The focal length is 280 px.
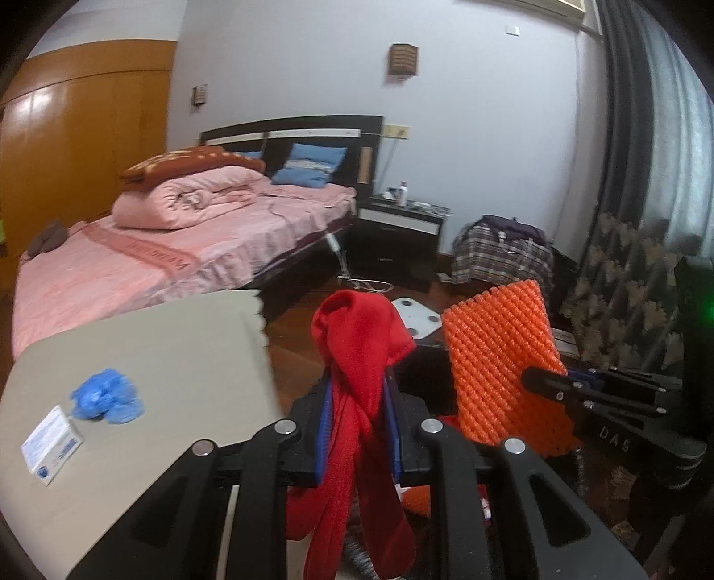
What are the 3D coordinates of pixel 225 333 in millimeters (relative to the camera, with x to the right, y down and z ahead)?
(-203, 44, 385)

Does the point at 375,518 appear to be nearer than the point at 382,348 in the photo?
Yes

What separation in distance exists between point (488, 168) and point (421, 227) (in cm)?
64.2

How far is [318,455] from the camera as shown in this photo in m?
0.070

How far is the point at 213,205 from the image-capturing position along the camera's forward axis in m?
1.098

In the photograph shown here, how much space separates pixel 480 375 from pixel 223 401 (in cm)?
27.6

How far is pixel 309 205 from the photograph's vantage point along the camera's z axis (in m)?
1.398

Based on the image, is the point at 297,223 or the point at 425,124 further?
the point at 425,124

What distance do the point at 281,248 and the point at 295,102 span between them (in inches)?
55.07

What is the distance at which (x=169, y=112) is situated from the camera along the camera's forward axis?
82.59 inches

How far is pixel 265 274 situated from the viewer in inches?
43.14

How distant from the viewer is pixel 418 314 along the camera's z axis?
1353 millimetres

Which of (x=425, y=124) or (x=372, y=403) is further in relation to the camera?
(x=425, y=124)

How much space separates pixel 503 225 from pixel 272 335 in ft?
4.371

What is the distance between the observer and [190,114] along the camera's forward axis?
2029mm

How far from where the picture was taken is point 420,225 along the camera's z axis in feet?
4.569

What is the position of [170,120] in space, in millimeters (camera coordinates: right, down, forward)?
(-2259, -2223, 2148)
